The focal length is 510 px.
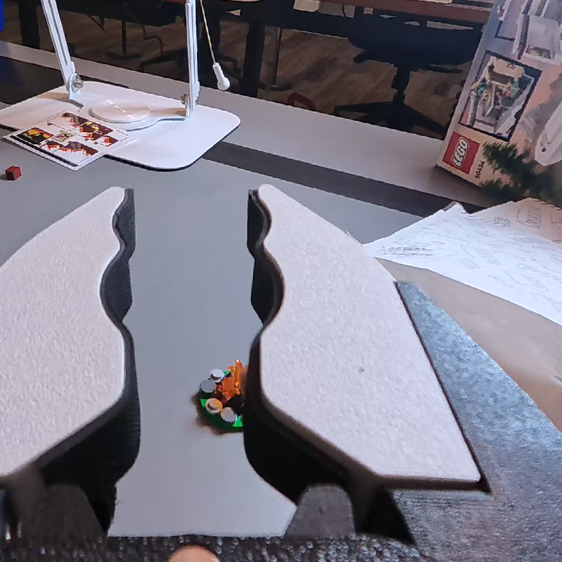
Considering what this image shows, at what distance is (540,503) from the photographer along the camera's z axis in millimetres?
69

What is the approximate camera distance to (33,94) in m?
0.530

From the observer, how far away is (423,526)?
0.065 m

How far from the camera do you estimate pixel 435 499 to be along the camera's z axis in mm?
68

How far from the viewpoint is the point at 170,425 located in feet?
0.770

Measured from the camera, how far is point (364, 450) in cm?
7.1

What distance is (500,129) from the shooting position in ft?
1.495

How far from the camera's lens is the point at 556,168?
43.1 centimetres
